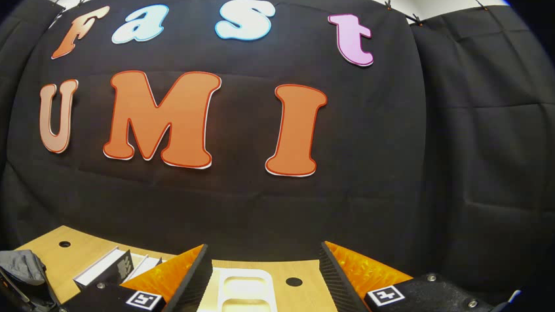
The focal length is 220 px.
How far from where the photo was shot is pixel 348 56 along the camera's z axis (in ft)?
2.101

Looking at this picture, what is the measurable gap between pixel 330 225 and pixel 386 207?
245mm

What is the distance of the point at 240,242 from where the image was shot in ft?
2.146

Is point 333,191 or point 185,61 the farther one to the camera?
point 333,191

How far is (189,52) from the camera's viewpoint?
1.776ft

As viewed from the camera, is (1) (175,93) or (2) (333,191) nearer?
(1) (175,93)

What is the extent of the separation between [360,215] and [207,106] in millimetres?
673

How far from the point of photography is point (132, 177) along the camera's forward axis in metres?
0.551

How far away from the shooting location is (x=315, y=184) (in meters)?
0.665

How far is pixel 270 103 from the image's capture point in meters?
0.608

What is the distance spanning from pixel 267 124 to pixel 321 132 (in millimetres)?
174

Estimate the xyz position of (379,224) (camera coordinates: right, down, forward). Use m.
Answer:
(0.412, 0.305, 0.729)

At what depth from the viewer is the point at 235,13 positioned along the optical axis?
1.845 ft

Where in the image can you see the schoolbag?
(19, 266)

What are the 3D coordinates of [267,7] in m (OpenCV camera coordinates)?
(-0.023, -0.611, 0.580)

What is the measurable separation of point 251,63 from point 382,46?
550mm

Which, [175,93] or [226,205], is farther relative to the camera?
[226,205]

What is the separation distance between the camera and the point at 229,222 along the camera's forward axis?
25.02 inches
